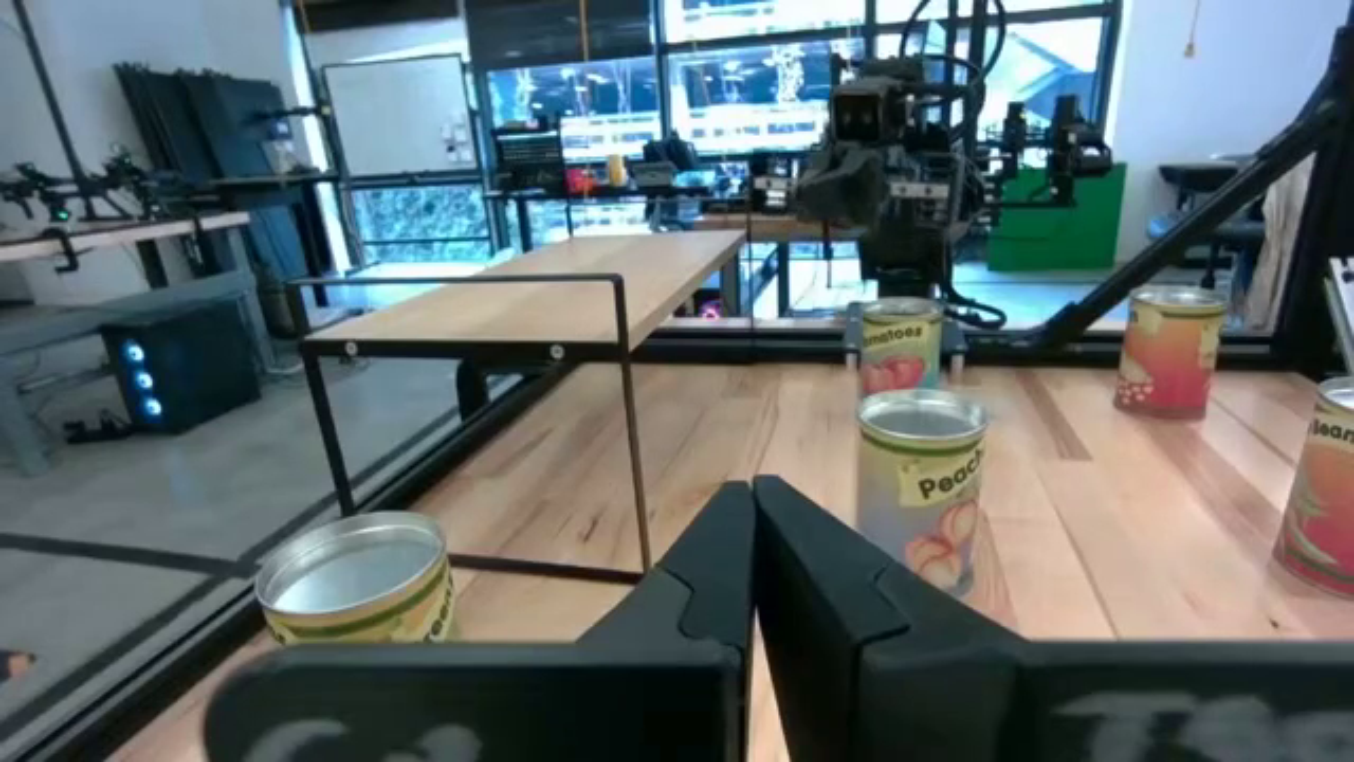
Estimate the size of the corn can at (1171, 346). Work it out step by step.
Physical span ≈ 10.5 cm
Opposite edges: (1160, 415), (1181, 287)
Span in the image = sqrt((1181 - 1160)^2 + (415 - 287)^2) = 130 px
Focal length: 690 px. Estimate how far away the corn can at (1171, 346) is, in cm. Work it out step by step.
Distance from the camera = focal length * physical span / span in the image = 690 * 10.5 / 130 = 55.7 cm
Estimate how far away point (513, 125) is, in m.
4.26
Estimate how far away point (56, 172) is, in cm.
341.0
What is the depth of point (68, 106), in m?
3.46
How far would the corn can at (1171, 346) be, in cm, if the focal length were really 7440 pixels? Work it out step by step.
Distance from the camera = focal length * physical span / span in the image = 7440 * 10.5 / 130 = 600.9 cm
